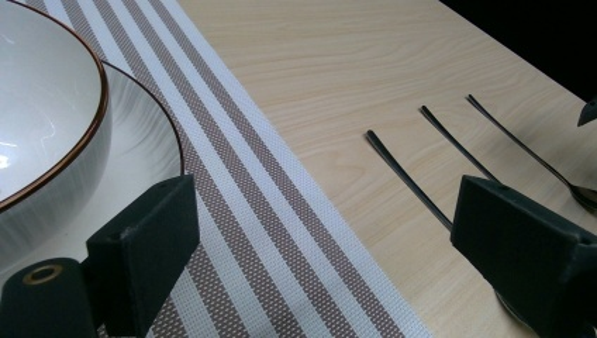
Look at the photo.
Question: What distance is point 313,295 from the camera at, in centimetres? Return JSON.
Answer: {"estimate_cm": 15.9}

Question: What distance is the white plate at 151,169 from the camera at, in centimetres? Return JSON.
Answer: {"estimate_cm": 16.0}

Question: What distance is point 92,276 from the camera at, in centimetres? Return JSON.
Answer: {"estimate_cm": 6.1}

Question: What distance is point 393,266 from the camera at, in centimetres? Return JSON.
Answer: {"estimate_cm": 18.4}

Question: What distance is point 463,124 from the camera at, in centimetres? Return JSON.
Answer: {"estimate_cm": 31.3}

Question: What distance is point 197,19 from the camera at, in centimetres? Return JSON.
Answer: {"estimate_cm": 29.1}

